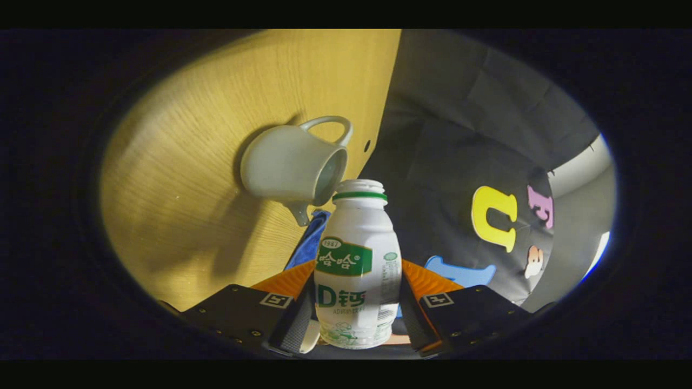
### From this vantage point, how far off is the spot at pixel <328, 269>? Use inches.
Approximately 3.7 inches

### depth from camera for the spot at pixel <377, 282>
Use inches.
Approximately 3.6 inches

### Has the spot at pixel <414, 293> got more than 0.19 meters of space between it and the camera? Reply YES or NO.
NO

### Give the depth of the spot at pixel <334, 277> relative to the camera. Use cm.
Approximately 9.2 centimeters

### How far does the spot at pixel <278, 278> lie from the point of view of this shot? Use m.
Approximately 0.098 meters

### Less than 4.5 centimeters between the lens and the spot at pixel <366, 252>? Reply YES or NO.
NO

